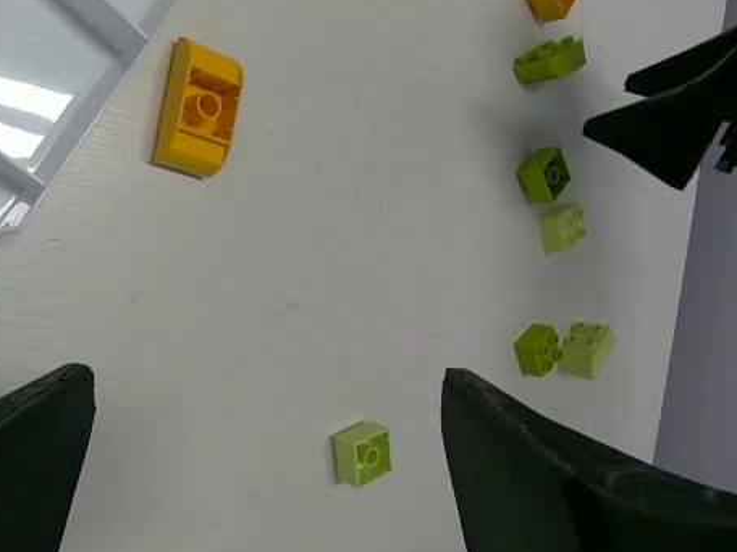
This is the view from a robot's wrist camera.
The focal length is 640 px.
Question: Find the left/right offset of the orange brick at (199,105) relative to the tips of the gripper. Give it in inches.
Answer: 1.6 in to the left

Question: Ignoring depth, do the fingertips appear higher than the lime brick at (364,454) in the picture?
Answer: yes

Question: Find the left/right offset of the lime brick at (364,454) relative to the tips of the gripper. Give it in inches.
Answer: 2.1 in to the right

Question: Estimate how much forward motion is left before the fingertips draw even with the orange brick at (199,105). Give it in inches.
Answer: 7.9 in

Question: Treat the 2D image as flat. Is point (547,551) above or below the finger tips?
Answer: below

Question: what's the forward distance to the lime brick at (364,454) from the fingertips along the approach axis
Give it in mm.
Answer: 104 mm

